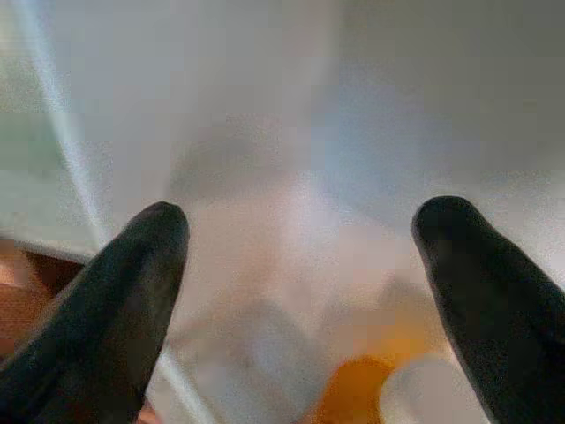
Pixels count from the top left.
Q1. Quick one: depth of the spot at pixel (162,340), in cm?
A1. I'd estimate 8.1 cm.

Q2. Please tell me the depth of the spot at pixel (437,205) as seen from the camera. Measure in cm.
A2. About 9.3 cm from the camera.

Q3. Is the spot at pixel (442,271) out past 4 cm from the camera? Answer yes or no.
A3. Yes.

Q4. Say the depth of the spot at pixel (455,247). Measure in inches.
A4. Close to 3.2 in.

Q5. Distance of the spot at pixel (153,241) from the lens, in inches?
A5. 3.1 in from the camera.

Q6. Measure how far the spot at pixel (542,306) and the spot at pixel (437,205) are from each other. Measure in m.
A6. The distance is about 0.037 m.

